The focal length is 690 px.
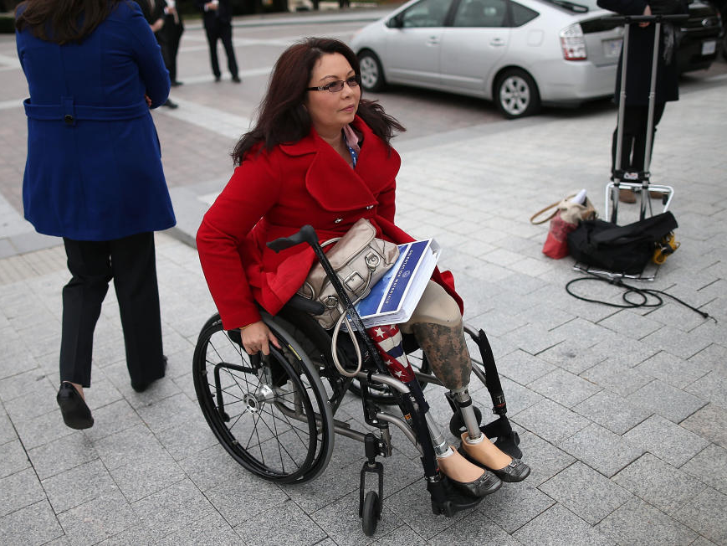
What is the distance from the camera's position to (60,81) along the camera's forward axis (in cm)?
263

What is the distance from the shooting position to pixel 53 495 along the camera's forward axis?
2638mm

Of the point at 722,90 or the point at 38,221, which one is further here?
the point at 722,90

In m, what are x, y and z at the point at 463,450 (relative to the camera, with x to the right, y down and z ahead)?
(0.36, 0.64, 2.49)

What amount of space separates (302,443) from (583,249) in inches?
87.8

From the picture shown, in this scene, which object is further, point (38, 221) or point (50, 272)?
point (50, 272)

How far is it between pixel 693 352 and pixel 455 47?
6.61 m

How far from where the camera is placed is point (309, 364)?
7.29ft

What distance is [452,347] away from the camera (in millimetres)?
2309

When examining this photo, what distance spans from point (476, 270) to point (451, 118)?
5137 mm

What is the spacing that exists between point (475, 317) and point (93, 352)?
6.82 feet

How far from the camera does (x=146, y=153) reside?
112 inches

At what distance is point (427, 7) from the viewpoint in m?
9.45

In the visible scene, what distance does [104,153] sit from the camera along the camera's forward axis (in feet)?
9.02

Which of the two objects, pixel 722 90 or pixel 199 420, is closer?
pixel 199 420

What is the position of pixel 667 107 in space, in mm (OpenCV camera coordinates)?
(3669, -1996, 8344)

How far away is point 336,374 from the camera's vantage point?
2.39 metres

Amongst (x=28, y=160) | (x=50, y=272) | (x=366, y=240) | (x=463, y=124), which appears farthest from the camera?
(x=463, y=124)

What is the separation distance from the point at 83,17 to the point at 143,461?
1.74 m

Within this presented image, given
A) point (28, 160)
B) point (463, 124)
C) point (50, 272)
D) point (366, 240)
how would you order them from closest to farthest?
point (366, 240) < point (28, 160) < point (50, 272) < point (463, 124)

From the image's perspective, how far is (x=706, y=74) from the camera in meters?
10.6

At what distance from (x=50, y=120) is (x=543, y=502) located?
2.33 m

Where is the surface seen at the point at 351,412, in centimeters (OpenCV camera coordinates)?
(-5, 62, 306)
